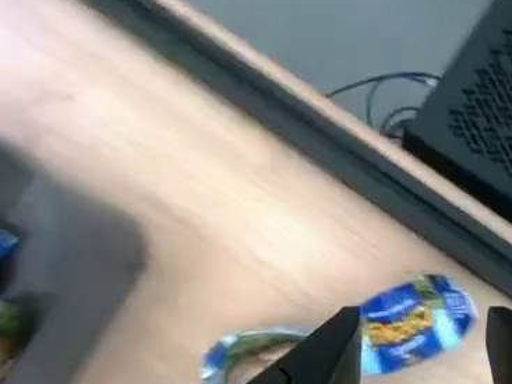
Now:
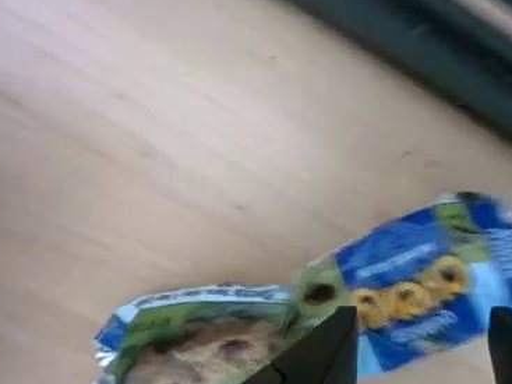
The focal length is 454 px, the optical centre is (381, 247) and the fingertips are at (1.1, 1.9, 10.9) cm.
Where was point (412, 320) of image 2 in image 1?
[401, 342]
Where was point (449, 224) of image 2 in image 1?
[421, 290]
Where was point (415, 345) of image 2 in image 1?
[403, 357]
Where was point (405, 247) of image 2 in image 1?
[396, 302]
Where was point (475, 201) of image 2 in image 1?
[435, 279]
